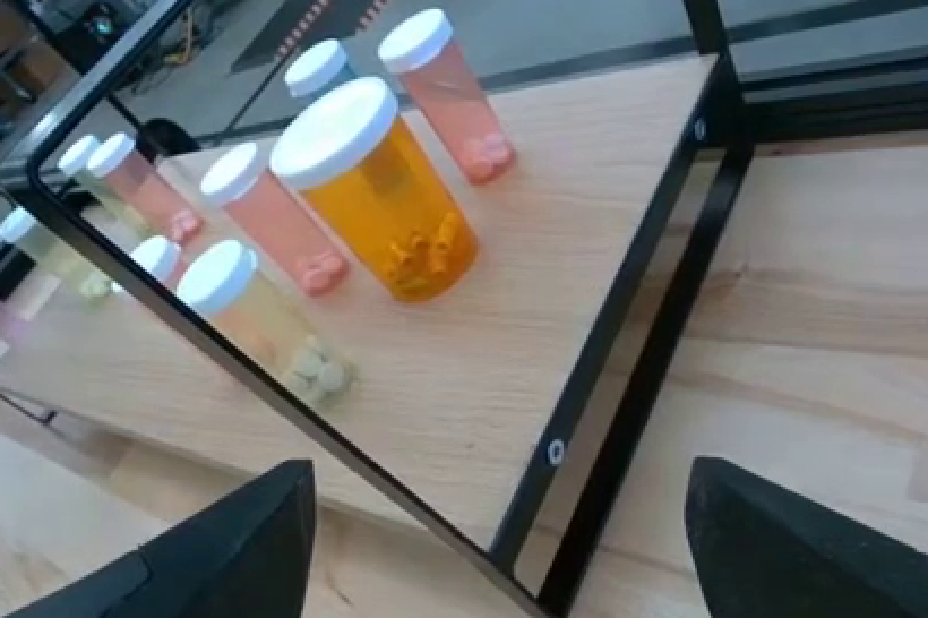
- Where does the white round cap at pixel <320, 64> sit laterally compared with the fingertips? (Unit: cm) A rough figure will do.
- 5 cm left, approximately.
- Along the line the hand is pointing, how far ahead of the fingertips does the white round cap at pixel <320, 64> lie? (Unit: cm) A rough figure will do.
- 18 cm or so.
